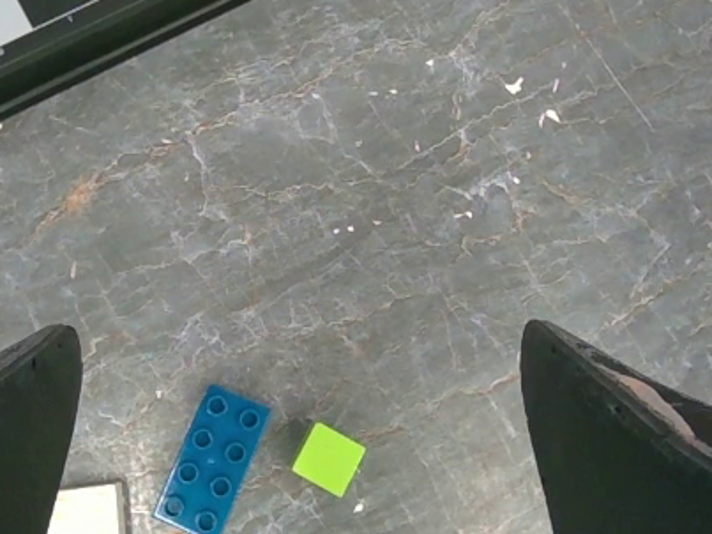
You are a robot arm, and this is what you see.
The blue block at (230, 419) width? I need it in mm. Approximately 30 millimeters.
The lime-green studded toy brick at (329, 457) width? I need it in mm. Approximately 25 millimeters.
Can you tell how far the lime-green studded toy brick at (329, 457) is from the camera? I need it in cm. Approximately 33.3 centimeters.
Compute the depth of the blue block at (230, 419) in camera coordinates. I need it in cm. Approximately 34.7 centimeters.
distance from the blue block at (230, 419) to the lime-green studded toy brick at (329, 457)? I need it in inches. Approximately 1.9 inches.
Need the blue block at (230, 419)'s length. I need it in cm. Approximately 6.2 centimeters.
